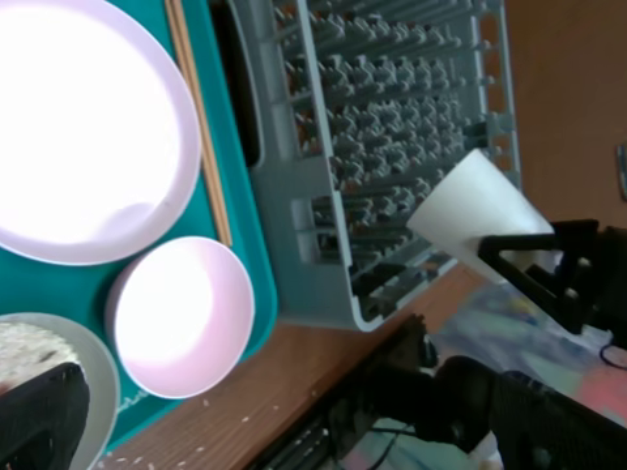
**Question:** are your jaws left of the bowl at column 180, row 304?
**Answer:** no

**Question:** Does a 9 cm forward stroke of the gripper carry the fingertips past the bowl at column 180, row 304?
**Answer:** no

